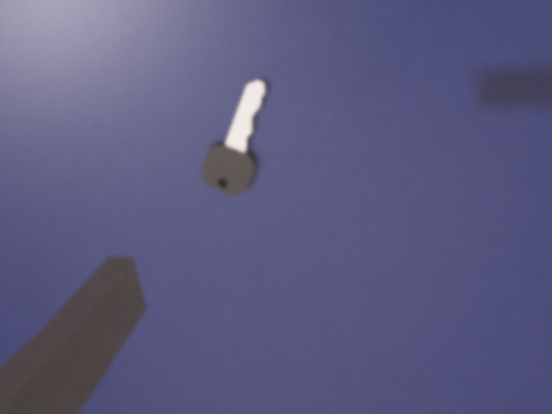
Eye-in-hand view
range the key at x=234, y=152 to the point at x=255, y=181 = 1.6 cm
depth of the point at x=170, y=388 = 32.8 cm
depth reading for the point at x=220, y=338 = 30.7 cm
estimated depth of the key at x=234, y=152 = 25.9 cm
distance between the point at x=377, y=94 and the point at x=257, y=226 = 7.5 cm
